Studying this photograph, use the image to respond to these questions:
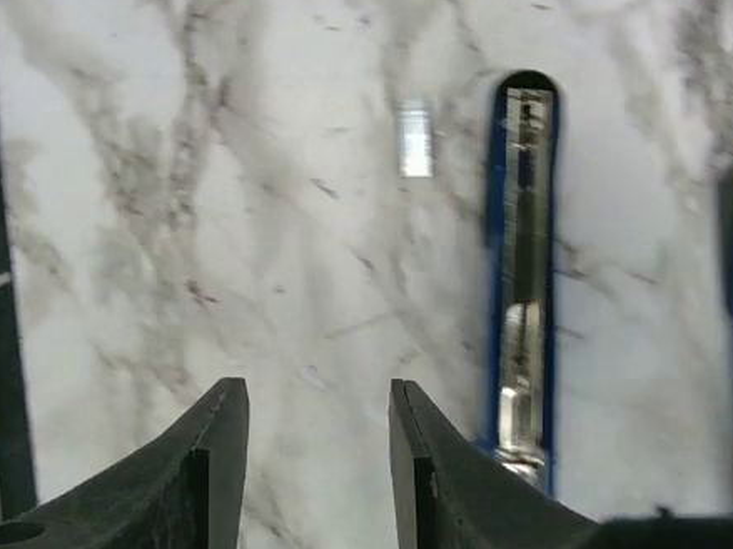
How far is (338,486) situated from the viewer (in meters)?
0.266

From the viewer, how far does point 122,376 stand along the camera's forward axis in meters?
0.283

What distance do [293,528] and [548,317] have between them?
0.393ft

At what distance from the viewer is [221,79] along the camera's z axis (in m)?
0.316

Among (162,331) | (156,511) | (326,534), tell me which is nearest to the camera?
(156,511)

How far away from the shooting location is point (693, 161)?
0.958 ft

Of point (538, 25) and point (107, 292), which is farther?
point (538, 25)

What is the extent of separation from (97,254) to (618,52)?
232 mm

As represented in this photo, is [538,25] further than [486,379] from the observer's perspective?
Yes

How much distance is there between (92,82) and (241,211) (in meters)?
0.094

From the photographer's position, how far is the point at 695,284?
0.278m

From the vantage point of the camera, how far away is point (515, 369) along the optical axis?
249 millimetres

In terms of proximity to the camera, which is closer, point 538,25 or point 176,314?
point 176,314

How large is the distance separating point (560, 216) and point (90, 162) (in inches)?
7.76

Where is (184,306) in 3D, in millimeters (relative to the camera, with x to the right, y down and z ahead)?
(-73, 13, 289)

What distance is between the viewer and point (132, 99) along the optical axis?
1.038ft

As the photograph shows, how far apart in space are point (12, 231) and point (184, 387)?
0.340 feet

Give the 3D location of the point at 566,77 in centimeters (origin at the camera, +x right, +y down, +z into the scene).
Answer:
(8.3, -8.1, 30.6)

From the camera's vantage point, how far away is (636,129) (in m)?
0.297

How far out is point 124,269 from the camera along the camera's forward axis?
295mm

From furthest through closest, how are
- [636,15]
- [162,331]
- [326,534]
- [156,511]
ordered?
[636,15] > [162,331] > [326,534] > [156,511]

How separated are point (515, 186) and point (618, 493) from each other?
0.383ft

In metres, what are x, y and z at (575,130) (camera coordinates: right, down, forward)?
(0.084, -0.058, 0.299)
